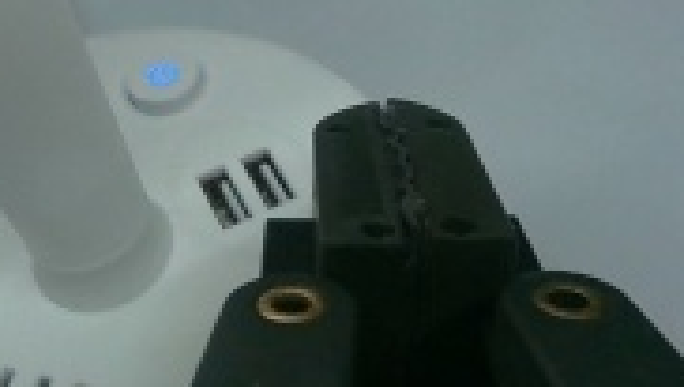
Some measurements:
the surface at (x=419, y=92) z distance from camera = 198 millimetres
farther one between the surface at (x=167, y=385) and the surface at (x=682, y=328) = the surface at (x=682, y=328)
distance camera to the surface at (x=178, y=242) = 141 millimetres
distance camera to the surface at (x=140, y=118) = 158 millimetres
the surface at (x=84, y=185) camera depth = 115 millimetres
depth reading for the surface at (x=43, y=88) = 99 millimetres
